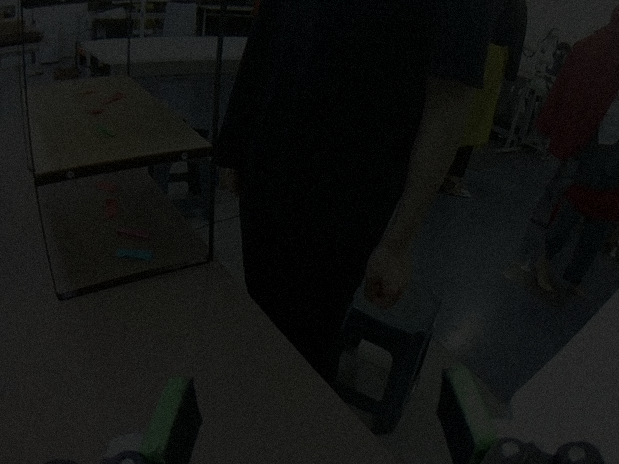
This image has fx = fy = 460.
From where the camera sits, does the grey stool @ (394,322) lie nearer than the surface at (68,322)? no
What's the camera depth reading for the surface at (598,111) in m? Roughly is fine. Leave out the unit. 1.8
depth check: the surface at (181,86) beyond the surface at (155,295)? yes
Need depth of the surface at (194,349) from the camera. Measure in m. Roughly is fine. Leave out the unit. 0.5
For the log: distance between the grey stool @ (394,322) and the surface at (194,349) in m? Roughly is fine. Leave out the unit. 0.9
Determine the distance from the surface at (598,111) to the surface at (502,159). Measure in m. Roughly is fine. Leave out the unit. 2.4
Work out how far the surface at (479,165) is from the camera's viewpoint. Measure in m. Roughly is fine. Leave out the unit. 3.9
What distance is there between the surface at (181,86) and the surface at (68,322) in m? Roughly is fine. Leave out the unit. 3.6
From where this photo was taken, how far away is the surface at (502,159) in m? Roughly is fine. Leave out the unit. 4.2
